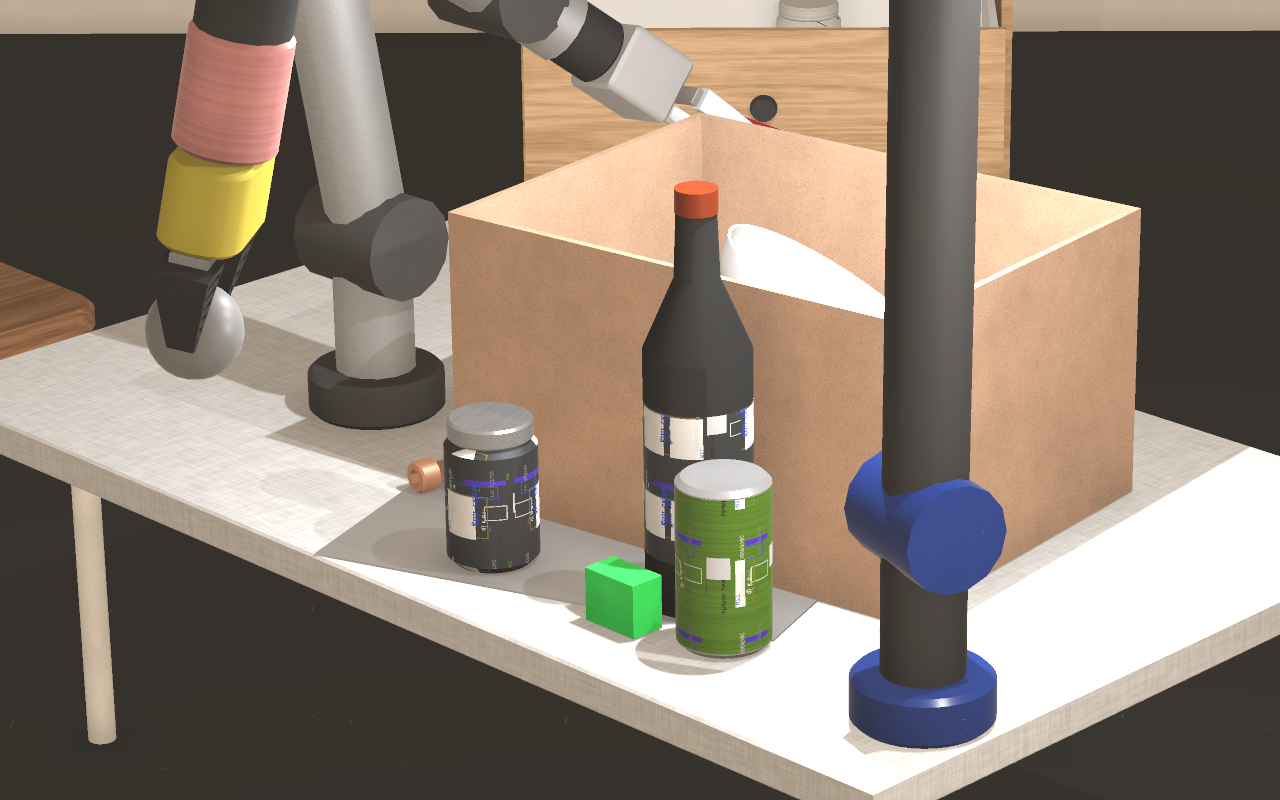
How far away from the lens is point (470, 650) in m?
2.879

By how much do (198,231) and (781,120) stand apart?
1.911 metres

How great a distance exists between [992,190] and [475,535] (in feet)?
1.545

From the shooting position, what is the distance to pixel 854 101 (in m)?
4.161

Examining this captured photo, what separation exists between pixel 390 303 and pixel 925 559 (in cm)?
70.5

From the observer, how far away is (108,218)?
569.1 centimetres

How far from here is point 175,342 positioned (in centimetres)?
234.8

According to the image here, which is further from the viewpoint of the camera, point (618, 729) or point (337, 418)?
point (618, 729)

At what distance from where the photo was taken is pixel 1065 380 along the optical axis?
2961 millimetres

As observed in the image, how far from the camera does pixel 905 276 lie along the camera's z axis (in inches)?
101.68

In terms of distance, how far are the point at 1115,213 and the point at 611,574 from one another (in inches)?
18.55

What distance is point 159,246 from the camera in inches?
219.59

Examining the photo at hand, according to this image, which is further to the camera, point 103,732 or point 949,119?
point 103,732

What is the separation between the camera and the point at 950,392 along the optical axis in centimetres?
260.8

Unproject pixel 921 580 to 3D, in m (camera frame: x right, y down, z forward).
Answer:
(0.178, 0.114, 2.629)

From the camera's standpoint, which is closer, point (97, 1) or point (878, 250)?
point (878, 250)

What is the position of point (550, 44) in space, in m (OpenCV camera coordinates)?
(-0.073, -0.289, 3.375)

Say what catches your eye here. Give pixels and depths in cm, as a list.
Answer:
- bottle [691, 376]: 280.1 cm
- block [623, 597]: 283.2 cm
